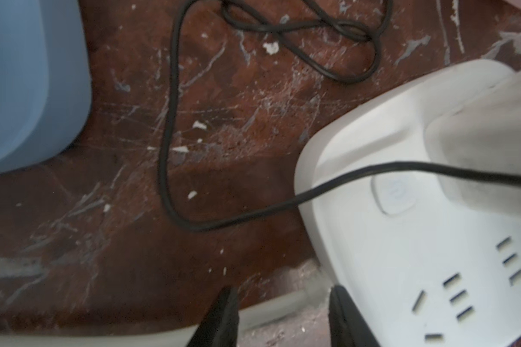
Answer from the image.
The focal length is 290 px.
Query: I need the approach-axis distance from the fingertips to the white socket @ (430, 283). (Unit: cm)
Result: ~0.7 centimetres
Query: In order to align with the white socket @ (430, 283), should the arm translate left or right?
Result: right
